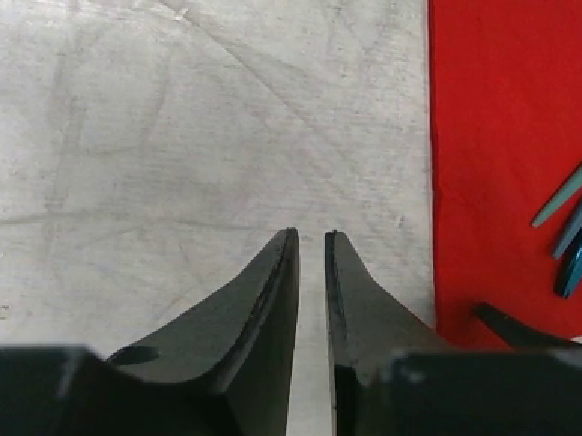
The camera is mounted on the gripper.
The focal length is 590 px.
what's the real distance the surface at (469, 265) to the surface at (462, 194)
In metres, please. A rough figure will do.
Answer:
0.04 metres
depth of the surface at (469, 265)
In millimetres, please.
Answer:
Depth: 282 millimetres.
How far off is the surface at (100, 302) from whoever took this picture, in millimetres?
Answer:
Approximately 234 millimetres.
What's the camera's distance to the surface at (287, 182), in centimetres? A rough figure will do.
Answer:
Depth: 24 centimetres.
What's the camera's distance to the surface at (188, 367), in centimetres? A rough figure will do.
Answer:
Roughly 7 centimetres.
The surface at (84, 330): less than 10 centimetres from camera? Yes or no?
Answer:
No.
